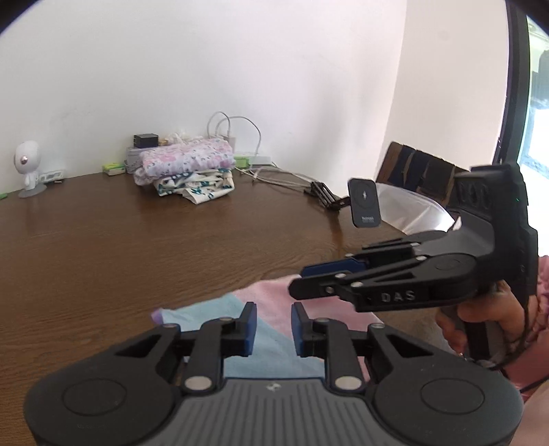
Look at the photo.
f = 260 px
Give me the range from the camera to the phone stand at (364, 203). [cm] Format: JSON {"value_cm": 42.8}
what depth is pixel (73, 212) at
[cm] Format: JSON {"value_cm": 35.6}
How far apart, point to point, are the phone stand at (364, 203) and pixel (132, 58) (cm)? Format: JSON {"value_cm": 68.6}
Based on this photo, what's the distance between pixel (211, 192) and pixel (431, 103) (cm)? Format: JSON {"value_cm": 116.5}
